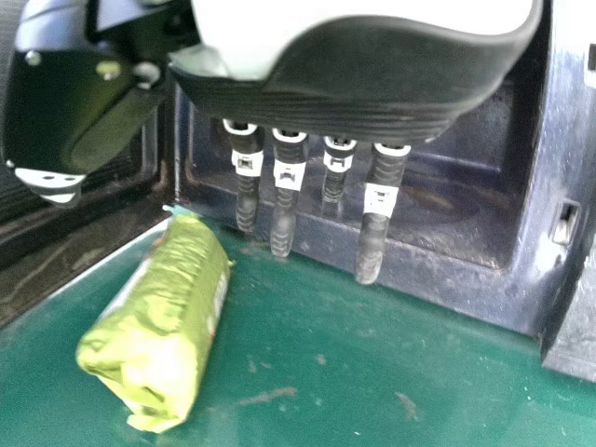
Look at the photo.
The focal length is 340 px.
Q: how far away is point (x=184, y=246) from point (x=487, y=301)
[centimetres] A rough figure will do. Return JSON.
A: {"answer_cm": 19}
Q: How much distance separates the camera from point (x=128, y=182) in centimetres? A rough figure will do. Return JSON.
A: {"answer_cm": 28}
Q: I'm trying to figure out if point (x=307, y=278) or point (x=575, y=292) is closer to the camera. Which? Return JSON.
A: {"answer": "point (x=575, y=292)"}
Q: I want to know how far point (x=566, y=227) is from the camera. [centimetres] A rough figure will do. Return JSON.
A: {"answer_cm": 16}
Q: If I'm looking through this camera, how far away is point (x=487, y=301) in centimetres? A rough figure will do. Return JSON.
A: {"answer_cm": 20}
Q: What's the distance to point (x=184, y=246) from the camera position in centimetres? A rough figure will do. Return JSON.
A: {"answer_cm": 19}
